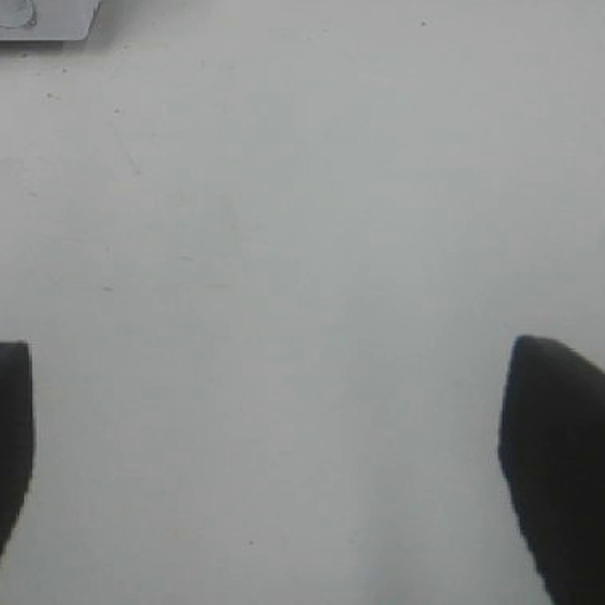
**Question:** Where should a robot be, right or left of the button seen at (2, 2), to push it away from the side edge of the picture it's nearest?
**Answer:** left

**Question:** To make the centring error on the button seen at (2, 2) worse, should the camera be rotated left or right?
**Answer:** right

